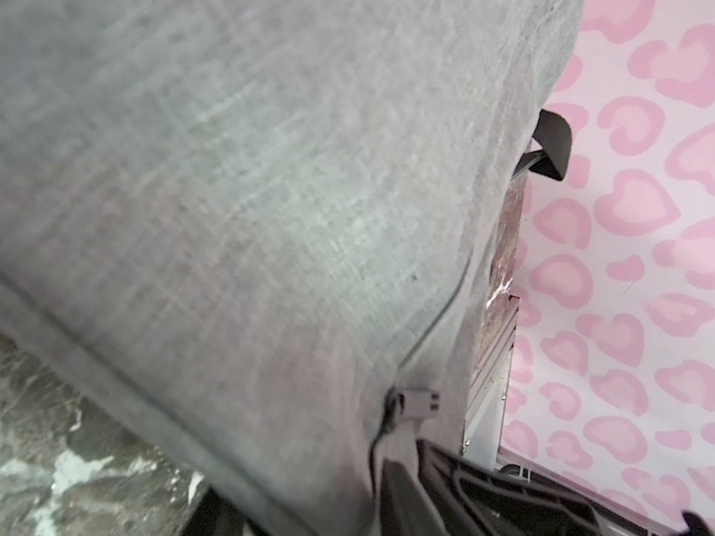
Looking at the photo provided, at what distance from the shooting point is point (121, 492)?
0.132 m

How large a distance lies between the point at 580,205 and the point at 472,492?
18.95 inches

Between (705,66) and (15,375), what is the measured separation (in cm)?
57.4

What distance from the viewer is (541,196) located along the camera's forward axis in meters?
0.562

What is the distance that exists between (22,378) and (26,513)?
37 mm

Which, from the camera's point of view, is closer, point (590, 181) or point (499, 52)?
point (499, 52)

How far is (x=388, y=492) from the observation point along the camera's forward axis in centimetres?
9.0

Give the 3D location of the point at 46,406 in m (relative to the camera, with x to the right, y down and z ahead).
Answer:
(-0.079, 0.033, 0.104)

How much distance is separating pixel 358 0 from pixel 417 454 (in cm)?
11.7

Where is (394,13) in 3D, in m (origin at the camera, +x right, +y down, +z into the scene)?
(0.008, -0.056, 0.100)

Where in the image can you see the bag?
(176, 155)

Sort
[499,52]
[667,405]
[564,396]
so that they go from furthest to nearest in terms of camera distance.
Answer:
[564,396] > [667,405] > [499,52]

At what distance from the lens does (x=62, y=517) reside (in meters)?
0.117

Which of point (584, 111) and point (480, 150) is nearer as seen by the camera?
point (480, 150)

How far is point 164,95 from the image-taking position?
6.1 cm

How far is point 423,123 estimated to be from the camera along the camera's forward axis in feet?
0.407

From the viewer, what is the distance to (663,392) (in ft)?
1.934

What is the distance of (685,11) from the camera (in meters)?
0.427
